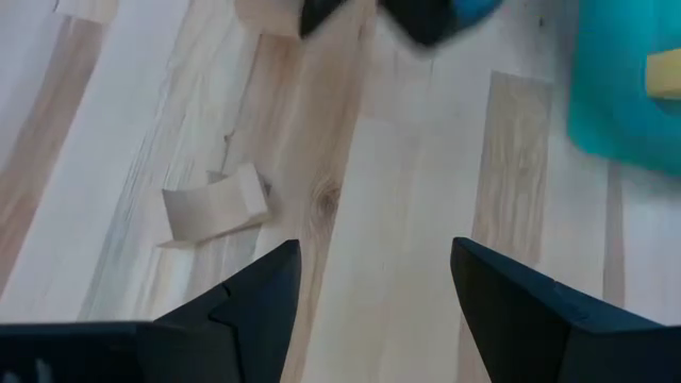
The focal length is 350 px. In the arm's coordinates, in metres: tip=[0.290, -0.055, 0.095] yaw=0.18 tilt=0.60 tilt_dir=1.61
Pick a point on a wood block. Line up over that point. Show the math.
Wood block: pixel (663, 72)
Spot straight below the gripper: (344, 267)
Gap right in the image ~ 0.228 m
Gap up in the image ~ 0.137 m
Image right, in the arm's axes = (cos(yaw), sin(yaw)) = (cos(0.18), sin(0.18)) = (0.984, 0.179)
Image up, in the arm's axes = (-sin(yaw), cos(yaw)) = (-0.179, 0.984)
Move = gap right * image right + gap up * image up = 0.228 * (0.984, 0.179) + 0.137 * (-0.179, 0.984) = (0.200, 0.176) m
New position = tip + move = (0.290, -0.055) + (0.200, 0.176) = (0.490, 0.121) m
Distance to move = sqrt(0.200**2 + 0.176**2) = 0.266 m
Lined up already (within 0.02 m)? 0.266 >= 0.02, so no
